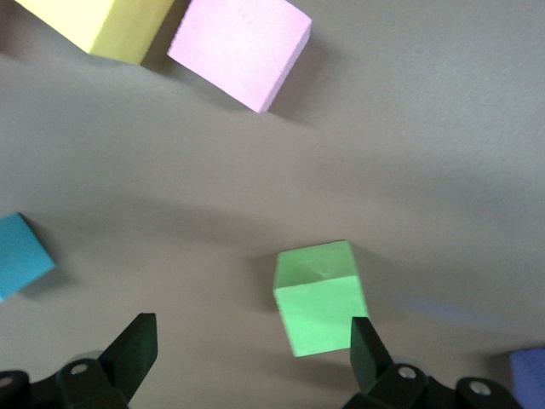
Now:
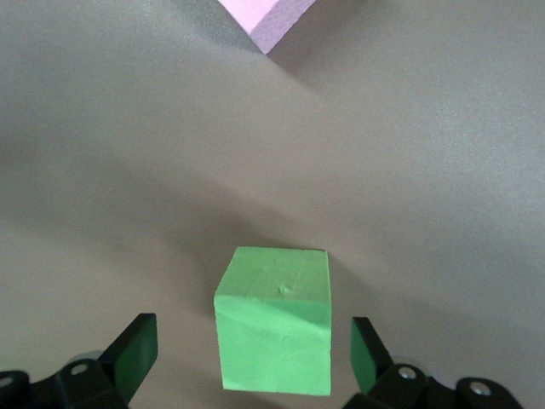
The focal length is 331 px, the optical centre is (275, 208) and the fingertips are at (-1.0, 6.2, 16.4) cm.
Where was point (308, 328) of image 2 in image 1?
[346, 297]
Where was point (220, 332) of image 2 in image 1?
[284, 315]
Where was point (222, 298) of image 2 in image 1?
[279, 290]
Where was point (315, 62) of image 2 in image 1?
[303, 106]
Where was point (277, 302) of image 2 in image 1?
[318, 284]
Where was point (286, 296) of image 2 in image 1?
[324, 278]
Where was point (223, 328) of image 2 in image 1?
[286, 311]
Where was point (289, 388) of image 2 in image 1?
[343, 345]
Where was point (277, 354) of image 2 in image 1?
[328, 321]
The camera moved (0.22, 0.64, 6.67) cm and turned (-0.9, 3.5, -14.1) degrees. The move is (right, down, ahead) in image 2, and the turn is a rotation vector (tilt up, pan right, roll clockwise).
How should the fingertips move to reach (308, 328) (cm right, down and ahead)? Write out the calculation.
In image 1: (346, 297)
Lens distortion: small
With the camera's turn undone = (346, 297) rotated by (0.9, -3.5, 14.1) degrees = (302, 303)
Parallax in y = 303 − 328 = -25 px
Pixels from centre = 303 − 208 = 95 px
Depth = (focal length × move down − pixels from centre × move ahead) ÷ parallax = (331 × 0.64 − 95 × 6.67) ÷ (-25) = (211.84 − 633.65) ÷ (-25) = -421.81 ÷ (-25) = 16.9 cm
Right of the camera = (x − centre x) × depth ÷ focal length = (308 − 275) × 16.9 ÷ 331 = 1.7 cm
Down from the camera = (y − centre y) × depth ÷ focal length = (328 − 208) × 16.9 ÷ 331 = 6.1 cm
From the fingertips = (right, down, depth) − fingertips = (1.7, 6.1, 16.9) − (-1.0, 6.2, 16.4) = (2.7, -0.1, 0.5) cm
Between the fingers? maybe
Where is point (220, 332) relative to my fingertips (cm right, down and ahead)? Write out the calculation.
In image 1: (284, 315)
Lens distortion: small
With the camera's turn undone = (284, 315) rotated by (0.9, -3.5, 14.1) degrees = (238, 306)
Parallax in y = 306 − 332 = -26 px
Pixels from centre = 306 − 208 = 98 px
Depth = (focal length × move down − pixels from centre × move ahead) ÷ parallax = (331 × 0.64 − 98 × 6.67) ÷ (-26) = (211.84 − 653.66) ÷ (-26) = -441.82 ÷ (-26) = 17.0 cm
Right of the camera = (x − centre x) × depth ÷ focal length = (220 − 275) × 17.0 ÷ 331 = -2.8 cm
Down from the camera = (y − centre y) × depth ÷ focal length = (332 − 208) × 17.0 ÷ 331 = 6.4 cm
From the fingertips = (right, down, depth) − fingertips = (-2.8, 6.4, 17.0) − (-1.0, 6.2, 16.4) = (-1.8, 0.2, 0.6) cm
Between the fingers? maybe
